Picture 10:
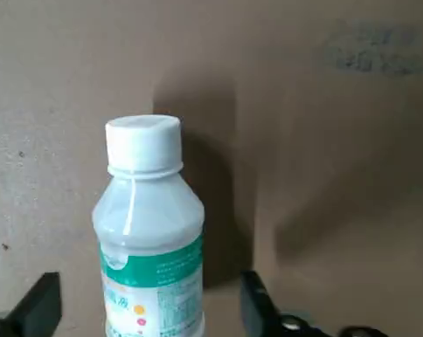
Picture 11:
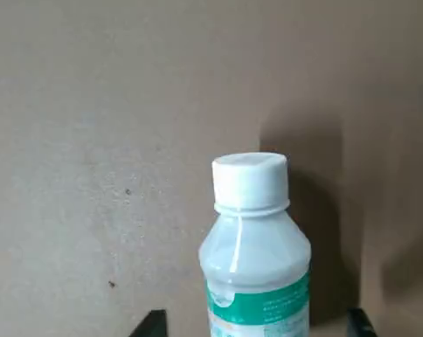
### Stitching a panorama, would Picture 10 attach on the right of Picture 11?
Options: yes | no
yes

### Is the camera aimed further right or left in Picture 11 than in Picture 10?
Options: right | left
left

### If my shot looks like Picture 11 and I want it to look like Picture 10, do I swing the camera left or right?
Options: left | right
right

